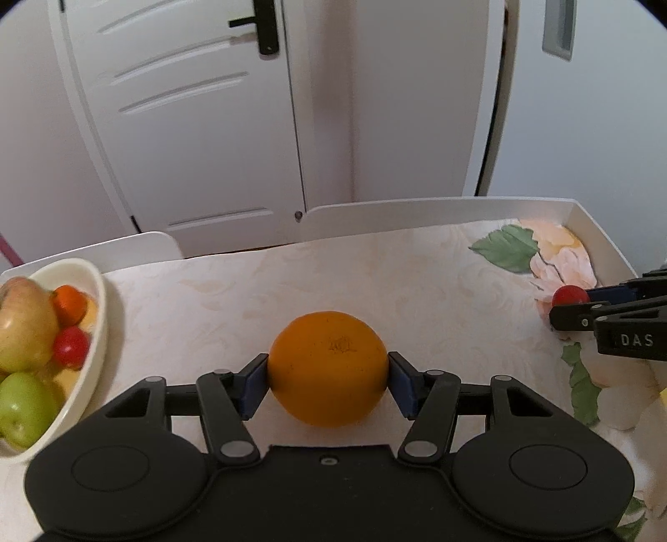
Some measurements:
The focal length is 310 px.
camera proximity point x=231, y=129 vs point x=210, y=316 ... Point x=210, y=316.
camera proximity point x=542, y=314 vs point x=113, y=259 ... Point x=542, y=314.
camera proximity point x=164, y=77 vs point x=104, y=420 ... Point x=104, y=420.
